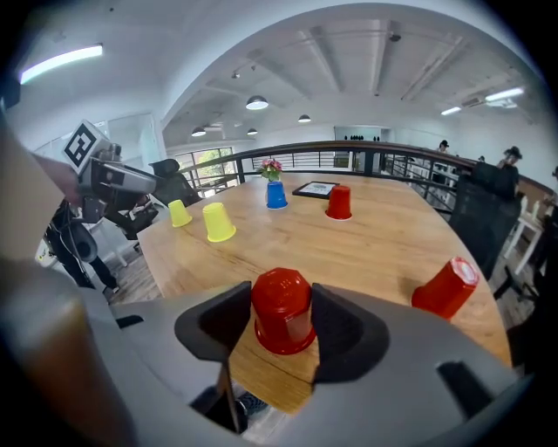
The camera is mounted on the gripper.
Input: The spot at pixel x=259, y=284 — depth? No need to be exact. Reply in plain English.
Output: The spot at pixel x=259, y=284 sits about 4 in away.
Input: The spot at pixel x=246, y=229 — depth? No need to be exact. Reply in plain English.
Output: The spot at pixel x=246, y=229 sits about 13 in away.
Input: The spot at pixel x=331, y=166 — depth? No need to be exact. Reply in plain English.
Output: The spot at pixel x=331, y=166 sits about 211 in away.
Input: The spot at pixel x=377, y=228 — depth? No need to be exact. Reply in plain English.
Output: The spot at pixel x=377, y=228 sits about 11 in away.
